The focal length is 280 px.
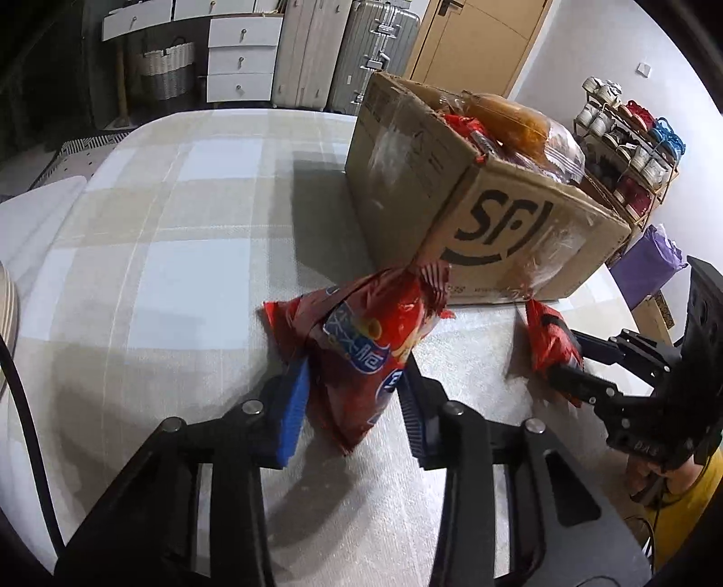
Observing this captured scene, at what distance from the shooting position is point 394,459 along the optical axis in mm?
114

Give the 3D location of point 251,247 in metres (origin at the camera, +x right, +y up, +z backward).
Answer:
(-0.068, 0.024, -0.170)

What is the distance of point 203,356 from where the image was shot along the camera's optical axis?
122 millimetres

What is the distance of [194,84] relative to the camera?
1149mm

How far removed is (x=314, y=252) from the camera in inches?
7.16

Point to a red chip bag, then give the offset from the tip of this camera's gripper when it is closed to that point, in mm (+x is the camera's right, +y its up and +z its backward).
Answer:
(361, 342), offset (2, 14, 34)

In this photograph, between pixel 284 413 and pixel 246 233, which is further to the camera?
pixel 246 233

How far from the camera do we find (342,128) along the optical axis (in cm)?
30.8

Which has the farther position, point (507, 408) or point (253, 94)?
point (253, 94)

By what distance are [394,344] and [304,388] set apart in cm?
3.8

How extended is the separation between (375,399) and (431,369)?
6.4 cm

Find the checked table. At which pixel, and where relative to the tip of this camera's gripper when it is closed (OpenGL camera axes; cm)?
(180, 225), offset (-12.5, 7.7, -3.6)

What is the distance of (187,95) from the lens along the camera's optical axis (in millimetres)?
1175

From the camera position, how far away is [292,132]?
0.276 m

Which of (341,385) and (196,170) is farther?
(196,170)

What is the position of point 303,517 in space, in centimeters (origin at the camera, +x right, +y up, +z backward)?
(-2.3, -10.1, -8.8)

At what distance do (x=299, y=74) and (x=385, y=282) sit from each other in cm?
162.1

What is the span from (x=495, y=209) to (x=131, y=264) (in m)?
0.216

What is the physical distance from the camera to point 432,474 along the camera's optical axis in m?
0.112
